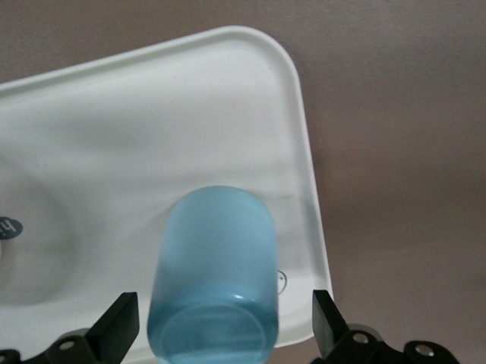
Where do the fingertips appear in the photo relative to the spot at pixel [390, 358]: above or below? Above.
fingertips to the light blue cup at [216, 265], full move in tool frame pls 0.2 centimetres to the left, 3.1 centimetres up, 3.7 centimetres back.
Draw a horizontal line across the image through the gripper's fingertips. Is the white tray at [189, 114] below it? No.
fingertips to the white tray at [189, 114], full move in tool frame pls 2.2 centimetres to the left, 10.2 centimetres up, 1.4 centimetres forward.
